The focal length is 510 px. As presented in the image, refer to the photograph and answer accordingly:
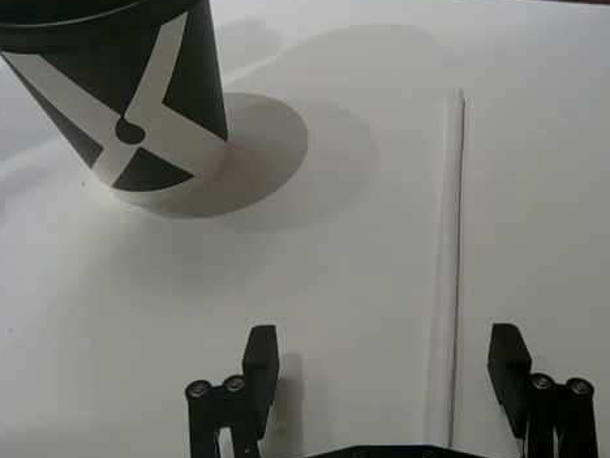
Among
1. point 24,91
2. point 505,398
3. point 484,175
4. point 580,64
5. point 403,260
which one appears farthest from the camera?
point 24,91

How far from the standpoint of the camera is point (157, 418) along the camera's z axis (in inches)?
7.00

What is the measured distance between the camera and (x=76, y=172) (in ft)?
0.875

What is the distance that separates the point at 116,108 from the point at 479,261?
0.152m

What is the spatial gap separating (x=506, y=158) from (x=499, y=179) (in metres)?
0.015

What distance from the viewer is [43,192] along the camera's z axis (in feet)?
0.853

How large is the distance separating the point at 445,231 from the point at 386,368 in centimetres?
6.8

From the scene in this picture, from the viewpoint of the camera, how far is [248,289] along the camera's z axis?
20.9 cm

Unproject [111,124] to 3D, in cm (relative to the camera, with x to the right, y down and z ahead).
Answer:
(-7.3, -4.0, 20.1)

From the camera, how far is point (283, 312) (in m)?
0.200

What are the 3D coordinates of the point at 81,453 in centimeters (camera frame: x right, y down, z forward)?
(-7.3, 7.4, 17.3)

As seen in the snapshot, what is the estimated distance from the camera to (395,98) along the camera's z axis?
0.921 ft

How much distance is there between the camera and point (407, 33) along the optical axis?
32.5 centimetres

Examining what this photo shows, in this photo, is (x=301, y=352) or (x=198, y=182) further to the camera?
(x=198, y=182)

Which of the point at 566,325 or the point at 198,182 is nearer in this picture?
the point at 566,325

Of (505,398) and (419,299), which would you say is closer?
(505,398)

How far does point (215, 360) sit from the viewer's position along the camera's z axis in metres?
0.189

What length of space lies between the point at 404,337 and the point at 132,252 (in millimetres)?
122

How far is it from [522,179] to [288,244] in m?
0.113

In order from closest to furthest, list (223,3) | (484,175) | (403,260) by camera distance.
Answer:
(403,260)
(484,175)
(223,3)

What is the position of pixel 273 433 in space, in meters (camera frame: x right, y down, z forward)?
(-0.010, 0.067, 0.169)

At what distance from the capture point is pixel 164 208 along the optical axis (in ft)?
0.797

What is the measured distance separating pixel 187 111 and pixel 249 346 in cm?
10.1
